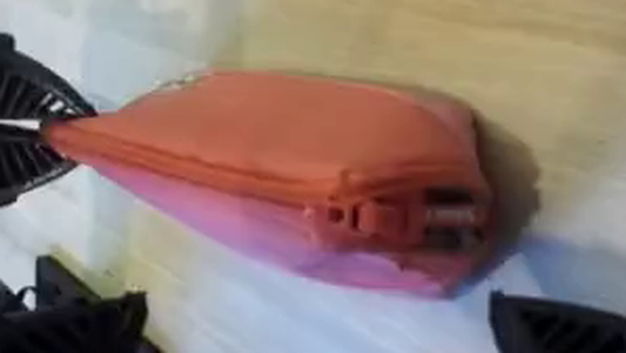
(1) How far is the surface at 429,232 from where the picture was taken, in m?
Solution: About 0.264m
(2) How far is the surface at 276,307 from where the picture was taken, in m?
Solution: About 0.410m
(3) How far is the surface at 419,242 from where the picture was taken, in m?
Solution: About 0.263m
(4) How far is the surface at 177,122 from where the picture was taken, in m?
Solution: About 0.317m
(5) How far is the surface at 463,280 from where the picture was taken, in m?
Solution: About 0.312m
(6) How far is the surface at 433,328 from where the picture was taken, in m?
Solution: About 0.326m
